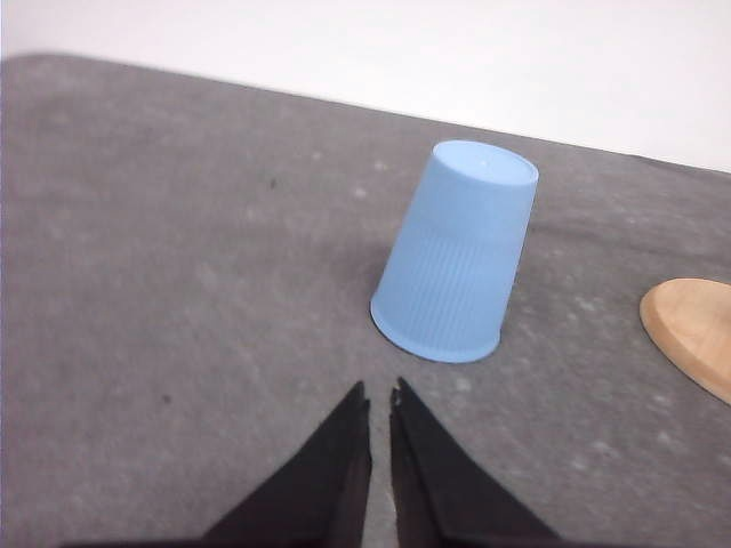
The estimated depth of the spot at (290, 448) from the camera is 23.6 cm.
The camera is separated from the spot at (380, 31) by 64.8 cm.
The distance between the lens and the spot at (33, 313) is 27.6 cm.
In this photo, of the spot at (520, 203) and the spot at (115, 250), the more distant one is the spot at (115, 250).
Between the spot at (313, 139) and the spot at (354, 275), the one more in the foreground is the spot at (354, 275).
